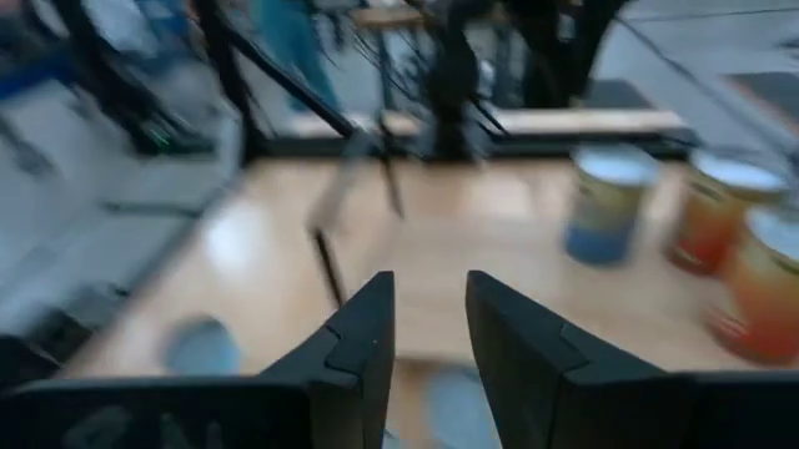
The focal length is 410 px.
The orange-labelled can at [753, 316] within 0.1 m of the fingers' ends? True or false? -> False.
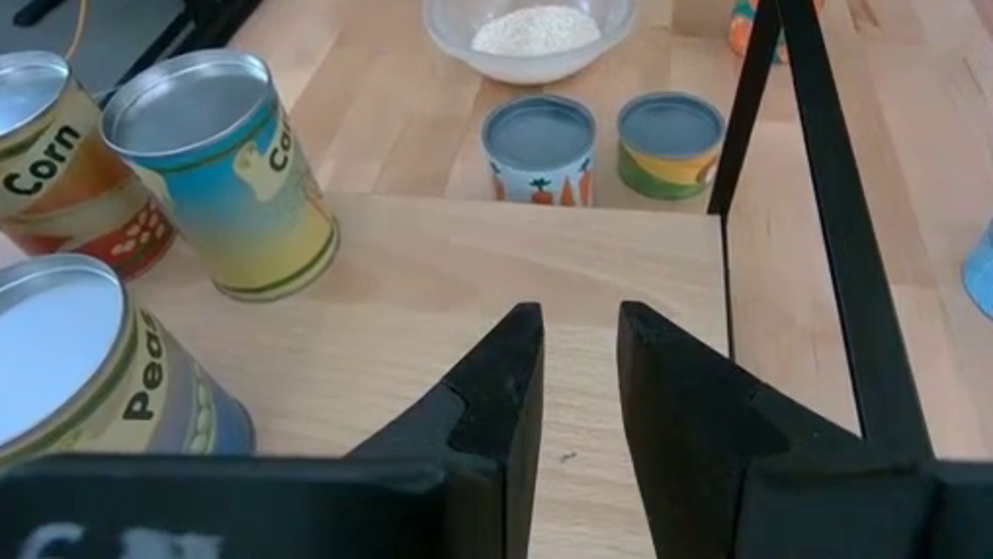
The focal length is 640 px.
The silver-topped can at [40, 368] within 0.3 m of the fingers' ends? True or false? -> True.
